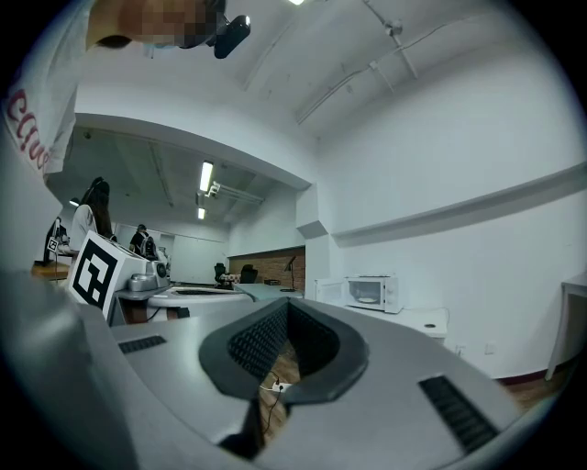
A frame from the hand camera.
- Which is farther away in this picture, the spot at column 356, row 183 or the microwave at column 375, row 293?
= spot at column 356, row 183
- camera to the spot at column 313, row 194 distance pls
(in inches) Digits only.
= 67
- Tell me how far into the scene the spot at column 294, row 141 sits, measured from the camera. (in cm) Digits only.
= 171
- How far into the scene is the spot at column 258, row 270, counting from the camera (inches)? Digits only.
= 134
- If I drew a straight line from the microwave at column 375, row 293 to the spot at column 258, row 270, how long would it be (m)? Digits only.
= 2.90
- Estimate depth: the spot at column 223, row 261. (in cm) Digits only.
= 586
